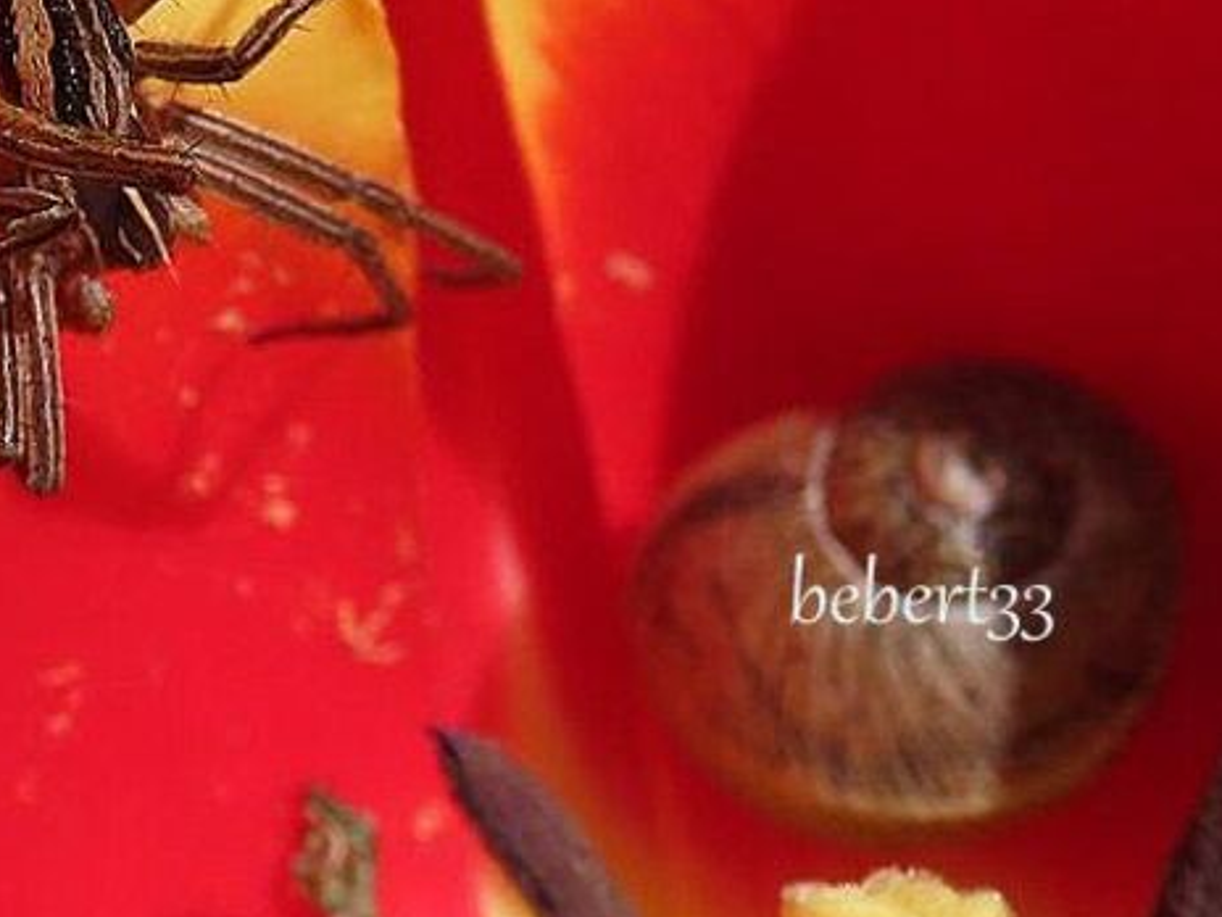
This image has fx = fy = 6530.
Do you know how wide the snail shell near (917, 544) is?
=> 1.5 cm.
